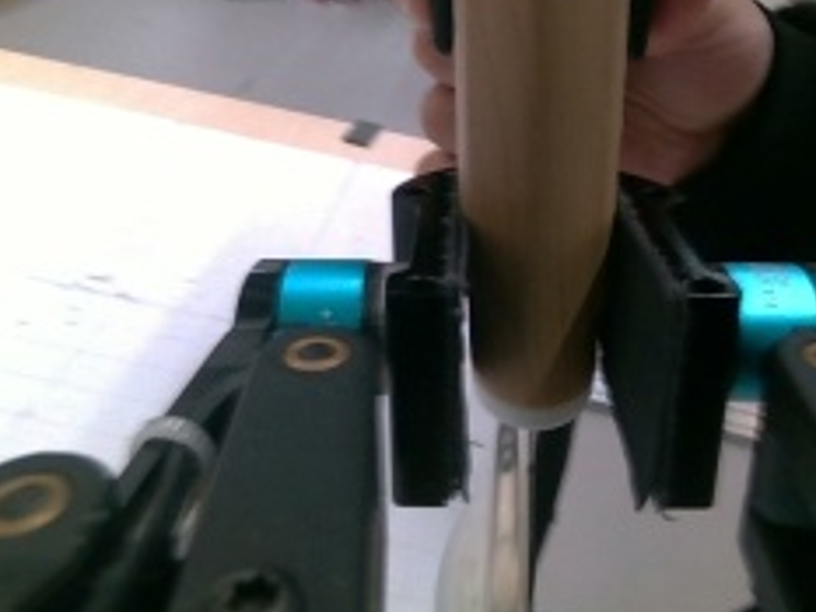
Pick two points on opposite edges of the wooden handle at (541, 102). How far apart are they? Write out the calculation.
Real size ≈ 1.8 cm
Edges: (461, 101), (622, 103)
Apparent size = √((622 - 461)² + (103 - 101)²) = 161 px
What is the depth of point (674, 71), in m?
0.205
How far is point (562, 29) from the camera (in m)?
0.078
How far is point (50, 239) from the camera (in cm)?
38.3
